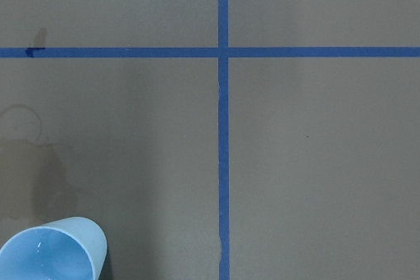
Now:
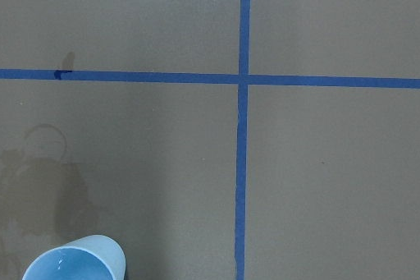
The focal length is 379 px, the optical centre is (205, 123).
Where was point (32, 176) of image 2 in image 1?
[7, 158]
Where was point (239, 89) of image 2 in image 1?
[219, 62]
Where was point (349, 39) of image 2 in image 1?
[333, 6]
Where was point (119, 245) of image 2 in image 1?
[99, 227]
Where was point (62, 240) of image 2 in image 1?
[40, 223]
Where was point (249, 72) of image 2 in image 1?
[229, 45]
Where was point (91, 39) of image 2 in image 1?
[63, 14]
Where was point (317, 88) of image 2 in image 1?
[300, 59]
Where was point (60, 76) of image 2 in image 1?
[32, 54]
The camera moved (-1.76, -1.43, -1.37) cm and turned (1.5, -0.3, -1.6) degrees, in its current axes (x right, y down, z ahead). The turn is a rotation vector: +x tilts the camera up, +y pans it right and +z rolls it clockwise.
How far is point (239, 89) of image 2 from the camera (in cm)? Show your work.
Match in image 1: (219, 62)
Lens distortion: small
With the camera's turn undone = (219, 62) rotated by (-1.5, 0.3, 1.6) degrees = (222, 73)
Disparity in x = 222 - 239 = -17 px
Pixels from centre = 222 - 205 = 17 px
Depth = (focal length * move right - pixels from centre * move ahead) / disparity = (379 * (-1.76) - 17 * (-1.37)) / (-17) = (-667.04 - (-23.29)) / (-17) = -643.75 / (-17) = 37.9 cm
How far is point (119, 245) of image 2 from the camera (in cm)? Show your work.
Match in image 1: (99, 227)
Lens distortion: small
With the camera's turn undone = (99, 227) rotated by (-1.5, 0.3, 1.6) degrees = (97, 235)
Disparity in x = 97 - 119 = -22 px
Pixels from centre = 97 - 205 = -108 px
Depth = (focal length * move right - pixels from centre * move ahead) / disparity = (379 * (-1.76) - (-108) * (-1.37)) / (-22) = (-667.04 - 147.96) / (-22) = -815 / (-22) = 37.0 cm
